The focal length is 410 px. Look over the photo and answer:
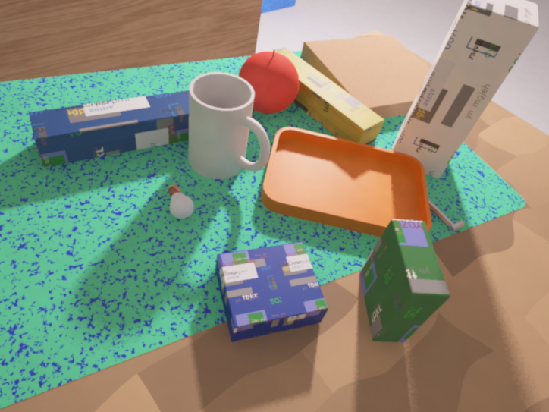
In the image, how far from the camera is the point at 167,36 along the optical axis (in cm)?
87.7

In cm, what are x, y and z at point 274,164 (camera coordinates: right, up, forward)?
(0.0, 5.0, 48.8)

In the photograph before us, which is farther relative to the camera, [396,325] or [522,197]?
[522,197]

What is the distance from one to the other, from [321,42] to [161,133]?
0.338 m

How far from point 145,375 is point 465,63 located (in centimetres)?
41.7

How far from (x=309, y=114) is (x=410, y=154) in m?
0.146

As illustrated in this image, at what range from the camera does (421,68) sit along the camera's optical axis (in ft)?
2.163

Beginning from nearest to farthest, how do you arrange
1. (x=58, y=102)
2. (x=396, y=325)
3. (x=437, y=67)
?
(x=396, y=325) < (x=437, y=67) < (x=58, y=102)

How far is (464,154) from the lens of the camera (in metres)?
0.568

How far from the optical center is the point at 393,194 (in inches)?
19.20

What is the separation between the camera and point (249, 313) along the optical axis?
331 millimetres

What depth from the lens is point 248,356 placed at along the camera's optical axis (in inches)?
13.33

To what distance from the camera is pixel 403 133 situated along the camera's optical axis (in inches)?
19.73

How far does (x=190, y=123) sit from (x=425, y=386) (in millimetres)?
329

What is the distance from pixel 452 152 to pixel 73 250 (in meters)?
0.426

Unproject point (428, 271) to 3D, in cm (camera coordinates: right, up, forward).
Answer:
(11.9, -5.0, 31.6)

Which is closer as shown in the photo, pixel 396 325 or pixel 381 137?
pixel 396 325

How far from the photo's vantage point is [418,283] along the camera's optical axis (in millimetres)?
307

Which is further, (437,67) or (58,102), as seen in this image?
(58,102)

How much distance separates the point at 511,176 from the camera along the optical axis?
55.4 centimetres

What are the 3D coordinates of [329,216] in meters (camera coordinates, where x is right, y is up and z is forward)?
(0.058, -0.011, 0.433)

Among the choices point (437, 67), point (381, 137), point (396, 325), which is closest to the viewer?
point (396, 325)

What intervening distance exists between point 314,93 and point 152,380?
0.391 meters
